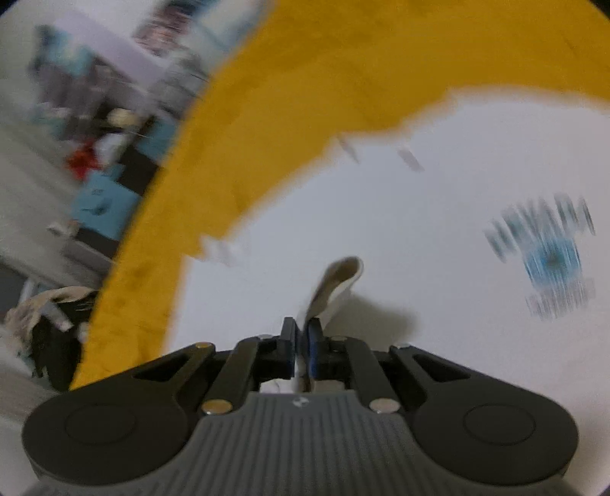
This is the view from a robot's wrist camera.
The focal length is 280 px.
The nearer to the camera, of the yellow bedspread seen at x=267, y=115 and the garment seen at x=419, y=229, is the garment.
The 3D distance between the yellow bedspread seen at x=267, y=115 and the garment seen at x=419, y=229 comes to 51 centimeters.
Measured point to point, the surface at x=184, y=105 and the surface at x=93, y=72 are 89 centimeters apart.
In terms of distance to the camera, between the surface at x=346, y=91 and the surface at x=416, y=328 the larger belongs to the surface at x=346, y=91.
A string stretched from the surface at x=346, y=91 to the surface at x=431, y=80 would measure 16 centimeters.
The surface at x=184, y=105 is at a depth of 166 centimeters.
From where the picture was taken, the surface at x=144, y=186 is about 201 centimeters away.
